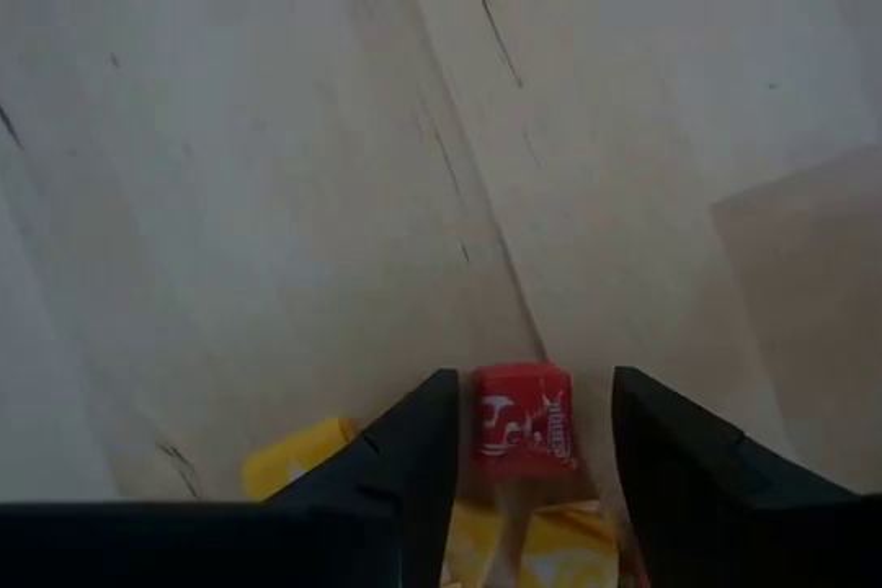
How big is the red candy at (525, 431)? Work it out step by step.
Physical size: about 2.1 cm
Edges: (523, 364), (527, 475)
Size in pixels = sqrt((527 - 523)^2 + (475 - 364)^2) = 111 px
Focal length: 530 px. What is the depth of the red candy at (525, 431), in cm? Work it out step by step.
Depth = focal length * physical size / size in pixels = 530 * 2.1 / 111 = 10.0 cm
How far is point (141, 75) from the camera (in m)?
0.107
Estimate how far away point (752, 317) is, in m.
0.116
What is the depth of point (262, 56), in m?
0.109
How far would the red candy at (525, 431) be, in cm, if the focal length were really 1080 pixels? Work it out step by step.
Depth = focal length * physical size / size in pixels = 1080 * 2.1 / 111 = 20.4 cm
